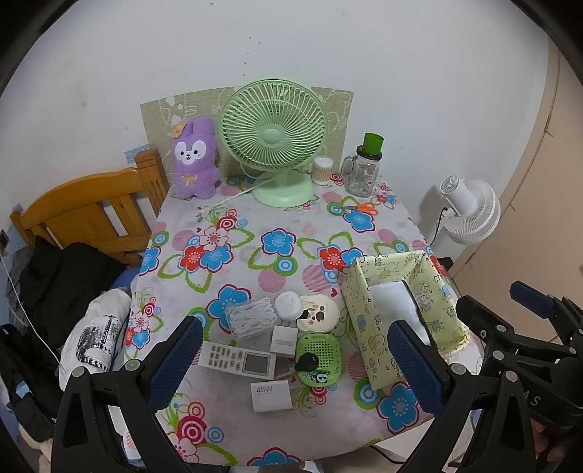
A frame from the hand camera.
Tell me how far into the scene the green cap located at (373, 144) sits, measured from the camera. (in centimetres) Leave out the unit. 50.3
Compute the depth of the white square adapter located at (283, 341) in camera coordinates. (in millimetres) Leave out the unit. 331
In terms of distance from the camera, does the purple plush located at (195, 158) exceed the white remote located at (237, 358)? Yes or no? yes
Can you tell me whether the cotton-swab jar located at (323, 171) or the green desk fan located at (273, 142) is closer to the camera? green desk fan
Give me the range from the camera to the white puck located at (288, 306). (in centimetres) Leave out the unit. 37.2
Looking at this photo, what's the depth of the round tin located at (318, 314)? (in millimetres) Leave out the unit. 380
